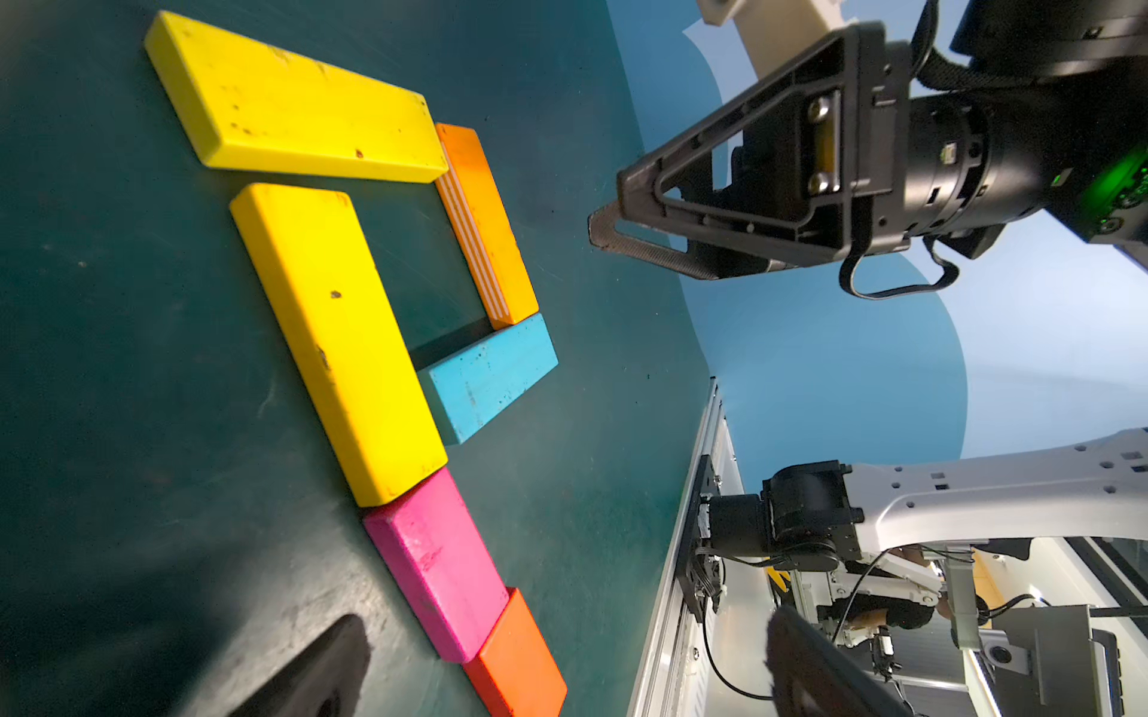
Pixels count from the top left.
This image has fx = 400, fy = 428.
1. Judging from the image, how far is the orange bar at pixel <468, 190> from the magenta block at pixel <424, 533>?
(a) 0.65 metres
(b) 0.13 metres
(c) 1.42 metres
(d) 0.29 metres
b
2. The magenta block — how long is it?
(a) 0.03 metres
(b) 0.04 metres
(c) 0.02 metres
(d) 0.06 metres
d
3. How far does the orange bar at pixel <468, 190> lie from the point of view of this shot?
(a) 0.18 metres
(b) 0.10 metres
a
